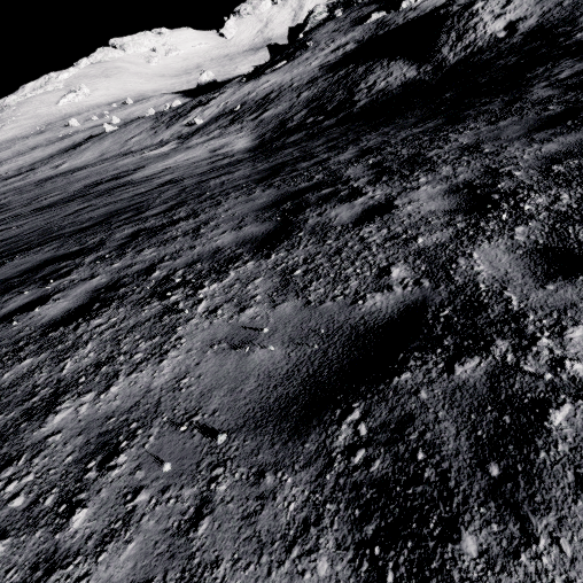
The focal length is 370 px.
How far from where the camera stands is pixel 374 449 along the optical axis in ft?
5.01

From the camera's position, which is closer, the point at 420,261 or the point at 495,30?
the point at 420,261

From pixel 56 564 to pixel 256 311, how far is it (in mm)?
1783

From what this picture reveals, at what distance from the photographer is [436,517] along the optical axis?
1.25m

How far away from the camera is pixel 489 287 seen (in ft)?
7.57

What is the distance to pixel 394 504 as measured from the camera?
4.31ft

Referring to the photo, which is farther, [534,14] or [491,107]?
[534,14]

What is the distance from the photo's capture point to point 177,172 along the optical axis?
15.6 meters

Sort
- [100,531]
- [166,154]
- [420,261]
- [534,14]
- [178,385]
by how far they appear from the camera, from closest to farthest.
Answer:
[100,531]
[178,385]
[420,261]
[534,14]
[166,154]

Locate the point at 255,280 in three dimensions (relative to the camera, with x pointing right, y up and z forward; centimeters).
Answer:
(-33, 10, 332)

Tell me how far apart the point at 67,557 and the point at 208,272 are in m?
2.65

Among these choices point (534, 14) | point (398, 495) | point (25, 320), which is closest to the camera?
point (398, 495)

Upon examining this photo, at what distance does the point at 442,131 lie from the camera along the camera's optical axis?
7165 mm

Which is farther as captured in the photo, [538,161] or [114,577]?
[538,161]

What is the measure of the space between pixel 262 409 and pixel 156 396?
73cm

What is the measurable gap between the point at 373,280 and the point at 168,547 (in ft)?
6.72

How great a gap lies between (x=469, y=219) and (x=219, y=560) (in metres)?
3.13

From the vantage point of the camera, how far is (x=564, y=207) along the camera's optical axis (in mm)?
3000

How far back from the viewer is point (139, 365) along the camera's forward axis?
2.56 metres

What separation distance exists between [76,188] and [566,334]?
21.5 metres

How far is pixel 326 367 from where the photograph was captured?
2.05m

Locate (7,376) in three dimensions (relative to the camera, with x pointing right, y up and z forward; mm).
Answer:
(-2242, -676, 2897)

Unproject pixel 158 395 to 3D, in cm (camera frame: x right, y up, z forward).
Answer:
(-80, -63, 222)
